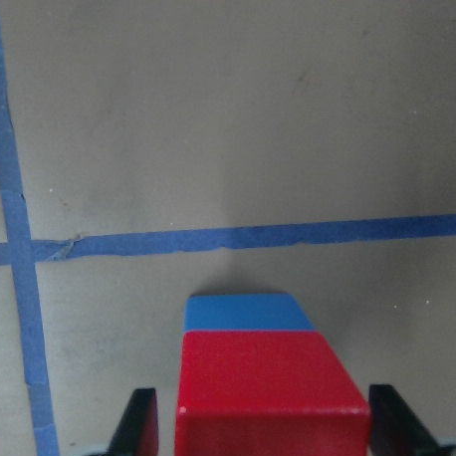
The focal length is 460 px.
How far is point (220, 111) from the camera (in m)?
0.19
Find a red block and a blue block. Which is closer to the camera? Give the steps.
Red block: pixel (270, 407), depth ≈ 12.8 cm
Blue block: pixel (252, 311), depth ≈ 19.1 cm
Compare the depths: 12.8 < 19.1
Closer to the camera: red block
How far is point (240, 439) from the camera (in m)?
0.13
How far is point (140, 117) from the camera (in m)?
0.19
